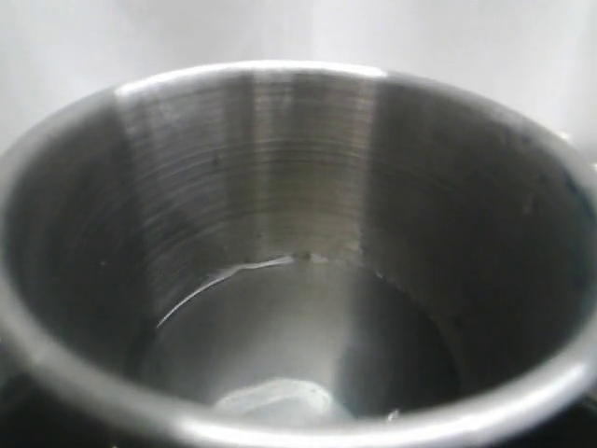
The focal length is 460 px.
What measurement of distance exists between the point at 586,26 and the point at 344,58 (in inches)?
5.96

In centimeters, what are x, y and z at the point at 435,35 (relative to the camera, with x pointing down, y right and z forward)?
(-8.2, 6.8, 22.6)

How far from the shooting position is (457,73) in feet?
0.806

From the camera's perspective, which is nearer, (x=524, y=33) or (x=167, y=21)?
(x=167, y=21)

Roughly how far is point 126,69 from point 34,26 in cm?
3.3

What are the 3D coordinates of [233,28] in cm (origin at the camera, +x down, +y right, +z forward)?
(-7.1, -2.6, 18.8)

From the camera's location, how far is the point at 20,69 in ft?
0.551

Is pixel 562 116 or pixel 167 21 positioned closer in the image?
pixel 167 21

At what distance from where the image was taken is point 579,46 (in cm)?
26.8

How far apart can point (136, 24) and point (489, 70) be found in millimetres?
183

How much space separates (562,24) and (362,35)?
4.89 inches

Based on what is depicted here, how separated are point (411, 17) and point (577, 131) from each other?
0.568 ft

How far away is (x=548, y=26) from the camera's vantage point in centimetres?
25.1

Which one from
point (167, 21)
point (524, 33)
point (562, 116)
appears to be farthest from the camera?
point (562, 116)

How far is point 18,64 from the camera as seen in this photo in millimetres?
167

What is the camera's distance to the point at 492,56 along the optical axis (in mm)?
248

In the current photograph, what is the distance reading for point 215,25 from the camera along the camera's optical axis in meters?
0.184

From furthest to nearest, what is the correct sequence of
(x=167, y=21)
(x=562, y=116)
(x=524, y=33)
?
1. (x=562, y=116)
2. (x=524, y=33)
3. (x=167, y=21)

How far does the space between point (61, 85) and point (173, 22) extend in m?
0.049

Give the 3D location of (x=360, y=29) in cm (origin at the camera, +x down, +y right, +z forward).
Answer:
(-7.9, 2.9, 20.9)

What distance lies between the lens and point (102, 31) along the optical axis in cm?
17.1

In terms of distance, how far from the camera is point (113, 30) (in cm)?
17.2
